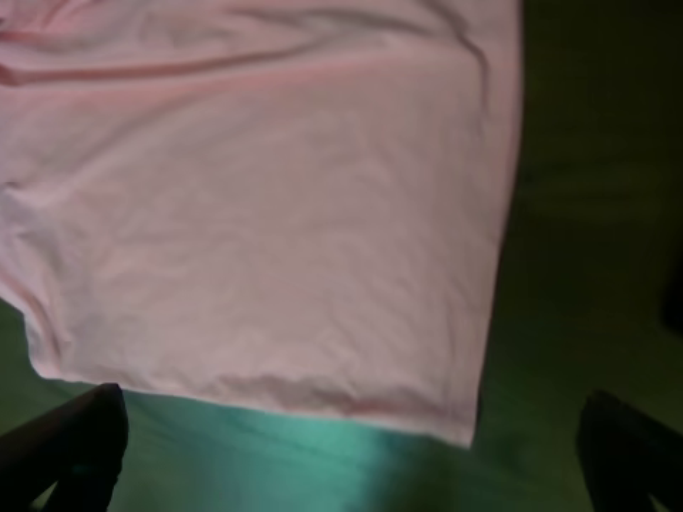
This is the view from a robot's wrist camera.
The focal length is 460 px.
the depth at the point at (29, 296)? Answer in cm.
about 42 cm
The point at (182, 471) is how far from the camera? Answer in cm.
about 44 cm
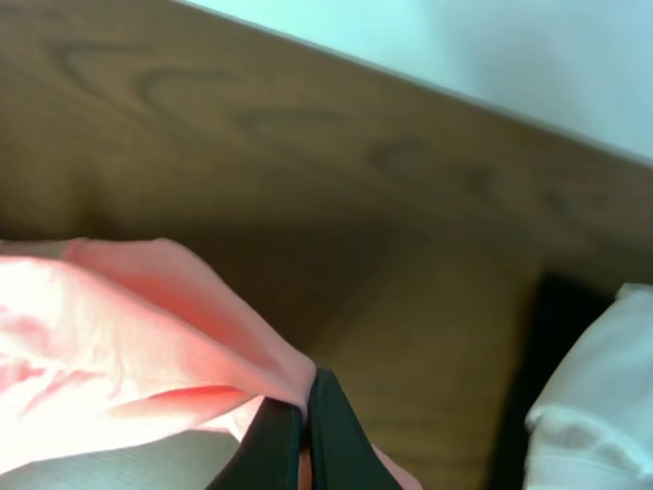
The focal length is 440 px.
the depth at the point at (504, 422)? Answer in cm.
about 36 cm
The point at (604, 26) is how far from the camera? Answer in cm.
about 33 cm
